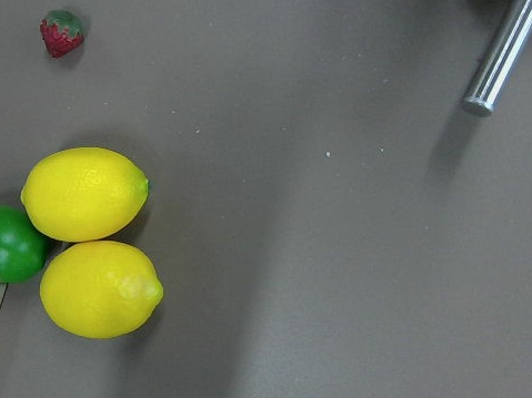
Q1. Quick check: width of the strawberry located at (61, 30)? [m] Round it.
A1. Around 0.03 m

Q2. In this picture, how far from the camera is the strawberry located at (61, 30)? [m] Round it.
A2. Around 0.39 m

